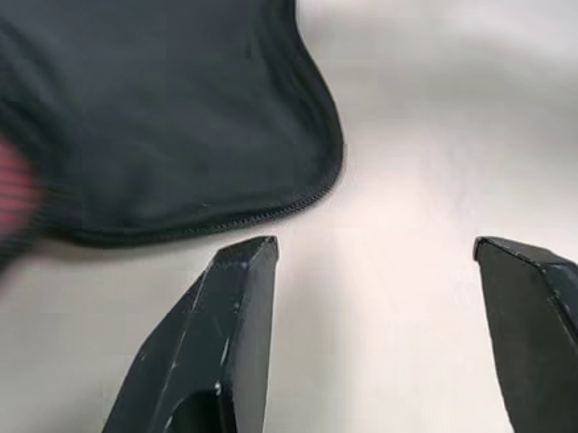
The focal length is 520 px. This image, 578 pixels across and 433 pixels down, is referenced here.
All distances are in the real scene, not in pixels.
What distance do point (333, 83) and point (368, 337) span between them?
12.9 centimetres

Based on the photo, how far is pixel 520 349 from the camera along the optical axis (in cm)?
8.1

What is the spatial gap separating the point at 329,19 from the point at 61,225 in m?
0.180

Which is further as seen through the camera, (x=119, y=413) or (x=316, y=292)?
(x=316, y=292)

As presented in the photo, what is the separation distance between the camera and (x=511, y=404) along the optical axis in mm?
86

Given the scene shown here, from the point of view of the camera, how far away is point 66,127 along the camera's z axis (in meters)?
0.181

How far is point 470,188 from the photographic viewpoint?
0.211 meters

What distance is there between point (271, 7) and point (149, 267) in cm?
15.1

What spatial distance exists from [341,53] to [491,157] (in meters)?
0.090

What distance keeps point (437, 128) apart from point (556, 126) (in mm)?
70

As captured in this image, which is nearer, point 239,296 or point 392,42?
point 239,296

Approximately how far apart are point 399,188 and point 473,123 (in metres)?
0.065

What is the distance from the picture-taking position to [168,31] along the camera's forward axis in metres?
0.226

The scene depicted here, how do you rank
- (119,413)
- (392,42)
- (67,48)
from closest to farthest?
(119,413) → (67,48) → (392,42)

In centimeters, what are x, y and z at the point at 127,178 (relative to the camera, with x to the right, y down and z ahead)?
(-5.1, -1.2, 17.2)

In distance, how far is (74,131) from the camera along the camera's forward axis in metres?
0.180

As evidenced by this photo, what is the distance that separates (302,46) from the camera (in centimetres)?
23.8

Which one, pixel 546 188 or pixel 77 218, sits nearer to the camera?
pixel 77 218

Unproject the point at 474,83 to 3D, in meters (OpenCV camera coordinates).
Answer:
(0.096, -0.069, 0.261)

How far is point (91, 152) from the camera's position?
17.5 cm

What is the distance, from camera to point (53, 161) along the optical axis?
0.565 ft

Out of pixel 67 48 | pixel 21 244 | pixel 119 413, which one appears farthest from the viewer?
pixel 67 48

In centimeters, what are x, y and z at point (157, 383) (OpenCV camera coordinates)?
(-1.6, 2.0, 6.4)
